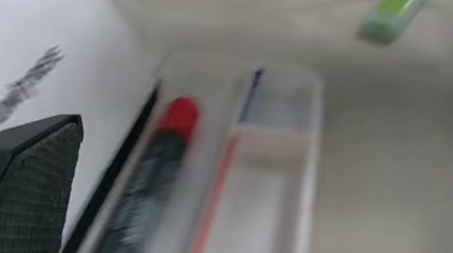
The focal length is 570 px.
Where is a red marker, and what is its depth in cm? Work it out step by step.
Position in the image: (136, 206)
Endpoints: (119, 200), (160, 218)
Apparent size = √((160 - 119)² + (218 - 200)²) = 45 px
True size ≈ 1.8 cm
Depth = focal length × true size / apparent size = 570 × 1.8 / 45 = 22.8 cm
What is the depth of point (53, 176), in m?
0.089
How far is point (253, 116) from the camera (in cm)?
28.6
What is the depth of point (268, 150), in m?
0.261
